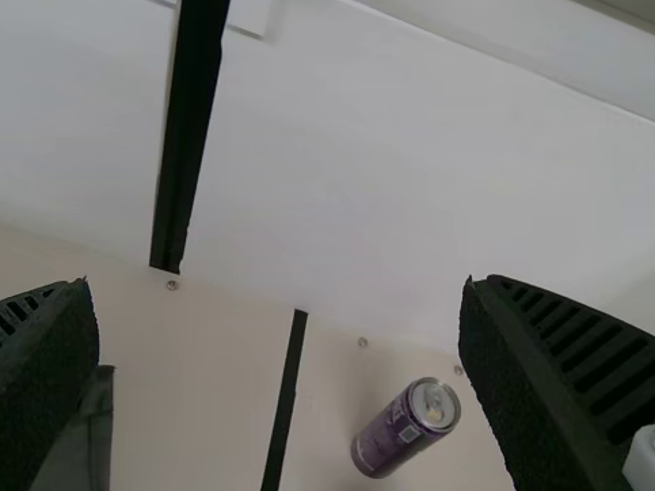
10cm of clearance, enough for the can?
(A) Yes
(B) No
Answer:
(A)
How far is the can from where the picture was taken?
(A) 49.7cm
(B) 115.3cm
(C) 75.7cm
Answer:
(A)
